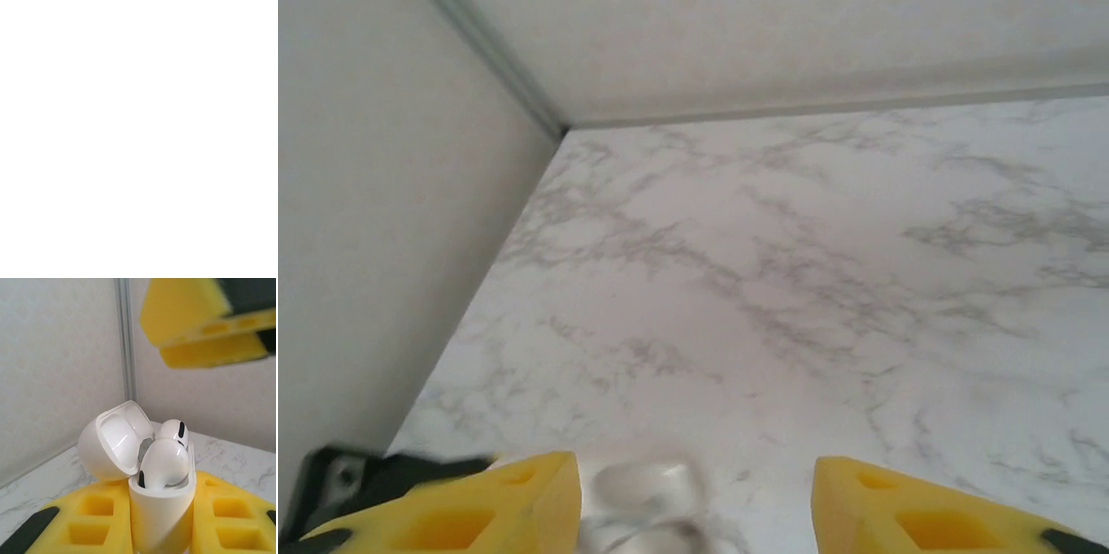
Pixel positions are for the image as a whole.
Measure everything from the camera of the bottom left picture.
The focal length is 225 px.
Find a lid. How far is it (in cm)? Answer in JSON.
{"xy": [115, 442], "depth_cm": 7.1}
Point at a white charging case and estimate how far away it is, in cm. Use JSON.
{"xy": [161, 508], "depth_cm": 6.3}
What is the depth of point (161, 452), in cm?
6.9
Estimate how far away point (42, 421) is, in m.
0.60
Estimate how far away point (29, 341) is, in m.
0.52
